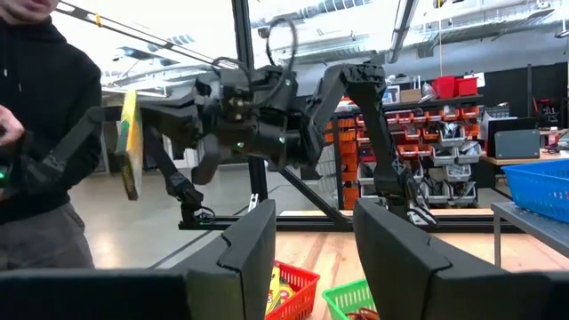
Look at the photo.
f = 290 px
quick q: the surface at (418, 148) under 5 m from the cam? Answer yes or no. yes
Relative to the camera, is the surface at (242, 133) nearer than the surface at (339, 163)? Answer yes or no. yes
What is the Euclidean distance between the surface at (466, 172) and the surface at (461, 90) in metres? approx. 0.58 m
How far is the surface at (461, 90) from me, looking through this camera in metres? approx. 2.02 m
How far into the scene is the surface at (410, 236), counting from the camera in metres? approx. 0.07 m
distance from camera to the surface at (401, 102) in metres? approx. 2.15 m
